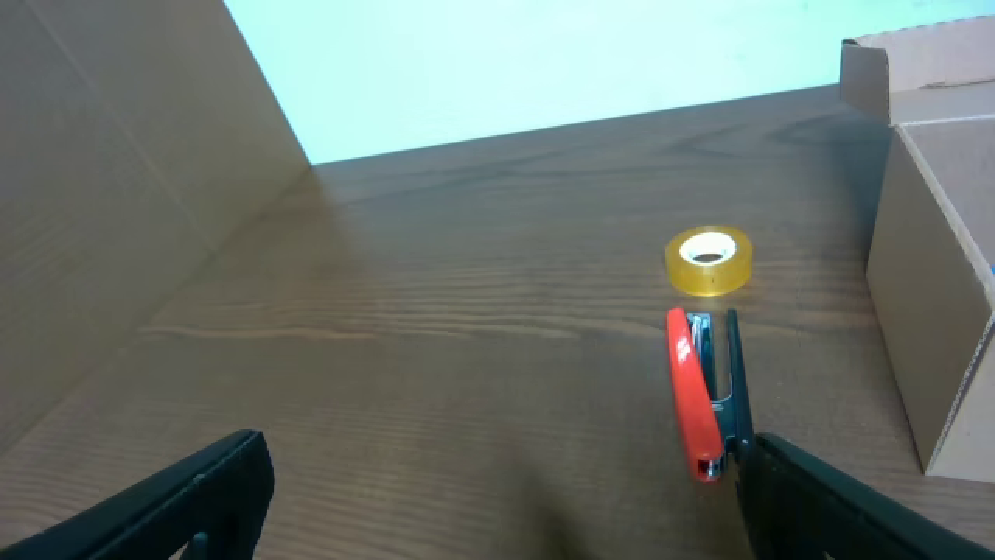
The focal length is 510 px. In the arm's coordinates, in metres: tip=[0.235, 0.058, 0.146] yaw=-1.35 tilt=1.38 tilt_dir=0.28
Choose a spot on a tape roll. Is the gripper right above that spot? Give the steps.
Tape roll: pixel (709, 254)
Going straight down, the gripper lands: below the picture
Error right in the picture ~ 0.109 m
Error up in the picture ~ 0.229 m
Picture right, in the arm's axes = (cos(yaw), sin(yaw)) = (cos(-1.35), sin(-1.35)) = (0.219, -0.976)
Picture up, in the arm's axes = (-sin(yaw), cos(yaw)) = (0.976, 0.219)
Move = error right * picture right + error up * picture up = 0.109 * (0.219, -0.976) + 0.229 * (0.976, 0.219) = (0.247, -0.056) m
Goal = tip + move = (0.235, 0.058) + (0.247, -0.056) = (0.482, 0.002) m
Distance to move = sqrt(0.247**2 + (-0.056)**2) = 0.253 m
Lined up (within 0.02 m)? 0.253 >= 0.02, so no
